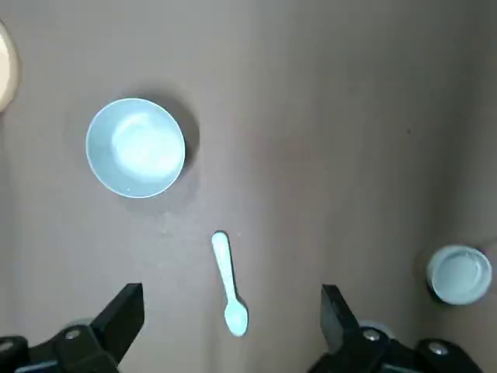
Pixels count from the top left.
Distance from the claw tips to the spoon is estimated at 29.1 centimeters.
